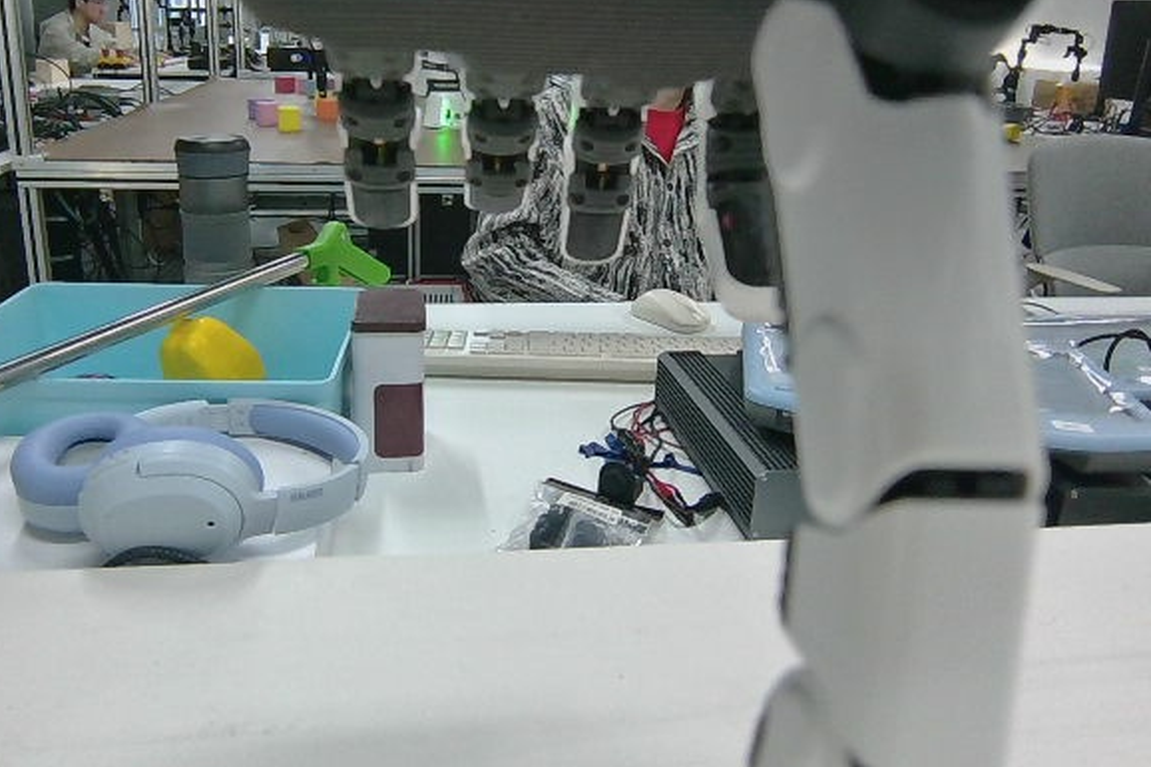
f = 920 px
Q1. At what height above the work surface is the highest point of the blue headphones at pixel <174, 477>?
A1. 62mm.

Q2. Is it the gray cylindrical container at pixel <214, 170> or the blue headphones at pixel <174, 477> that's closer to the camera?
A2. The blue headphones.

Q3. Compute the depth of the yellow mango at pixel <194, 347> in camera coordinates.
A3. 784mm.

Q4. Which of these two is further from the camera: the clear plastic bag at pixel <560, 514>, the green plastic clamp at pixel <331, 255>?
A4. The green plastic clamp.

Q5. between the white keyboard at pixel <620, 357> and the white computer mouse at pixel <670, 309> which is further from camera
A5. The white computer mouse.

